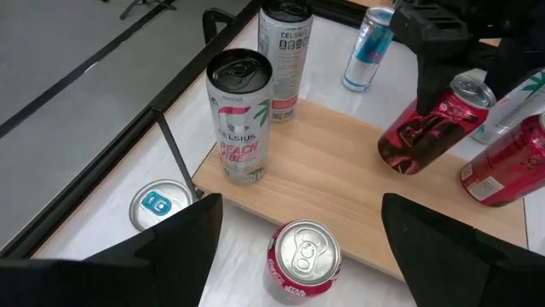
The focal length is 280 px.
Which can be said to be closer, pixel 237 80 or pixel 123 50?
pixel 237 80

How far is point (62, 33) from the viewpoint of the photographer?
71.45 inches

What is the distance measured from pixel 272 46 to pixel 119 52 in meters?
1.849

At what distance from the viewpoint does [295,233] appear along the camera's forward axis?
236 mm

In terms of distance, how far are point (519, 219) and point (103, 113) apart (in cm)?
170.6

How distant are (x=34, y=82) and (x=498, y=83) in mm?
2091

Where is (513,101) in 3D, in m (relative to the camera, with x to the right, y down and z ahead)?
(0.348, -0.079, 0.396)

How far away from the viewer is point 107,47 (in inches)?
69.85

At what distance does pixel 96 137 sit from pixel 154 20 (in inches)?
41.53

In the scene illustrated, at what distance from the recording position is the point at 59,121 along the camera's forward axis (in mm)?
1430

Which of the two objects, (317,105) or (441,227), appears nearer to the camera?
(441,227)

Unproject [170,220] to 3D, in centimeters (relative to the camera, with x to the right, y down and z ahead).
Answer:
(-3.0, 1.8, 7.9)

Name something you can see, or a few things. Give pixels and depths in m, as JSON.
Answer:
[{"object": "red Coke can", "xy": [303, 261], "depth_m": 0.224}, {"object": "plank", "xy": [362, 170], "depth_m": 0.365}]

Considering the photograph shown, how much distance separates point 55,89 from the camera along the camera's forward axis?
155.0 cm

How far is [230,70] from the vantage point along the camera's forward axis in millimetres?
225

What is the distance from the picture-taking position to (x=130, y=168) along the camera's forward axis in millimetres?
391

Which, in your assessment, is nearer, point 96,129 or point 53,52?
point 96,129

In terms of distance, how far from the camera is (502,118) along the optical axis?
41.9 centimetres
